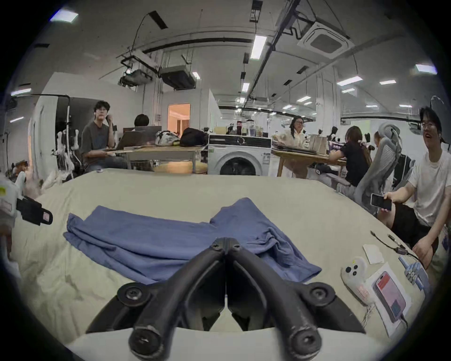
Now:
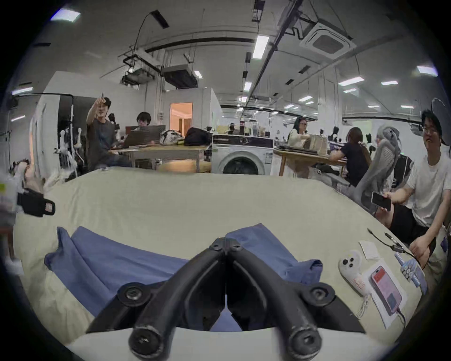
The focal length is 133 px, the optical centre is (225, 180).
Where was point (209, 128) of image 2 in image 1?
[206, 129]
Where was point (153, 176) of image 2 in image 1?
[149, 178]
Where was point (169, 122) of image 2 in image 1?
[167, 124]
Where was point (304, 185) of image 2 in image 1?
[303, 185]
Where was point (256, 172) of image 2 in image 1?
[254, 172]
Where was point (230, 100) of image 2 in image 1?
[228, 101]
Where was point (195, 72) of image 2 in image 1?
[193, 73]
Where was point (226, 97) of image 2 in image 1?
[224, 98]
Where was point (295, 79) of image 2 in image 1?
[293, 79]
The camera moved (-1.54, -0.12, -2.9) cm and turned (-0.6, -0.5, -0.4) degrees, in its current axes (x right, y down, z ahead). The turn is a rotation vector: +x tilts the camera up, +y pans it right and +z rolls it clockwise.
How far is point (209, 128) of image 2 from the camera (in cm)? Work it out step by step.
Same point in image 1: (206, 129)
Lens distortion: small
Corrected for the turn = (206, 129) rotated by (0.6, 0.5, 0.4) degrees = (207, 127)
Shift in x = 207 - 209 = -2 px, too small to triangulate
Estimated depth ≈ 245.1 cm
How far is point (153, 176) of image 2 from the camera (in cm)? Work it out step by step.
Same point in image 1: (149, 178)
Lens distortion: too large to triangulate
Estimated depth ≈ 80.3 cm
